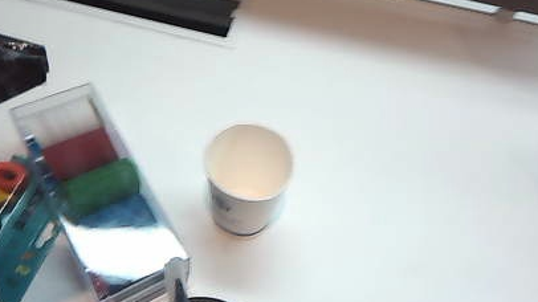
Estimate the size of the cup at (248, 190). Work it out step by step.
Real span ~ 9.3 cm
Opposite edges: (248, 125), (248, 235)
Apparent span = 235 - 125 = 110 px
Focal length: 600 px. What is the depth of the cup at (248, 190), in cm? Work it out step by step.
Depth = focal length * real span / apparent span = 600 * 9.3 / 110 = 50.7 cm
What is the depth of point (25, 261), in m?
0.494
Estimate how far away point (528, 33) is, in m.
0.741
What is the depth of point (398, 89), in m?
0.661
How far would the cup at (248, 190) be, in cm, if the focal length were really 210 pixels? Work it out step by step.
Depth = focal length * real span / apparent span = 210 * 9.3 / 110 = 17.8 cm
